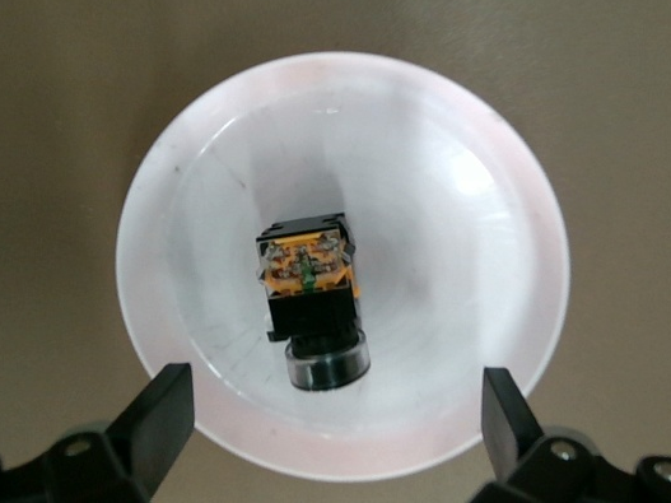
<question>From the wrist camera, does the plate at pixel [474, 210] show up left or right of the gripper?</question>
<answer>right</answer>
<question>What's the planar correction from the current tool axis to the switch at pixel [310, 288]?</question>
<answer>0.014 metres left; 0.021 metres up</answer>
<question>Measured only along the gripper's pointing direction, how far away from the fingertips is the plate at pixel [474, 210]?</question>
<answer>0.050 metres</answer>
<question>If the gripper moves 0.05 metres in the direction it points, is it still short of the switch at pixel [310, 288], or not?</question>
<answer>nope</answer>
